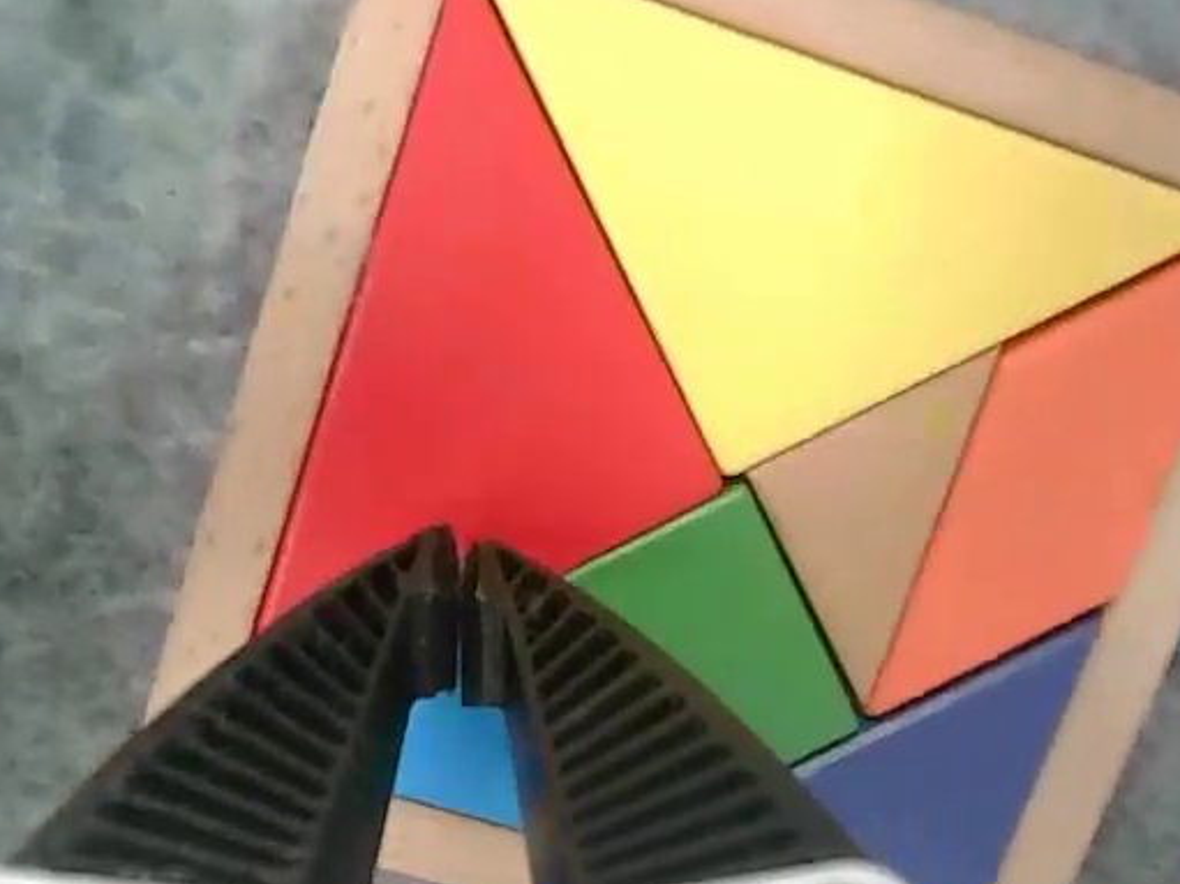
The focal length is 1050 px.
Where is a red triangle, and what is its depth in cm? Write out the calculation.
Position in the image: (497, 358)
Endpoints: (357, 294), (679, 393)
Size in the image = sqrt((679 - 357)^2 + (393 - 294)^2) = 337 px
Real size ≈ 4.2 cm
Distance = focal length * real size / size in the image = 1050 * 4.2 / 337 = 13.1 cm
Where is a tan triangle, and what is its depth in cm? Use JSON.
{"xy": [876, 506], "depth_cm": 13.2}
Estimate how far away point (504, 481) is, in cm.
13.3
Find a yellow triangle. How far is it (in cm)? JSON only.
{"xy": [818, 220], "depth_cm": 12.8}
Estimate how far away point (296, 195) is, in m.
0.13
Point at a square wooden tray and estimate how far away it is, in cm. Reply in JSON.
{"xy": [315, 289], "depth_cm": 13.0}
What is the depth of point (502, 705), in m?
0.11
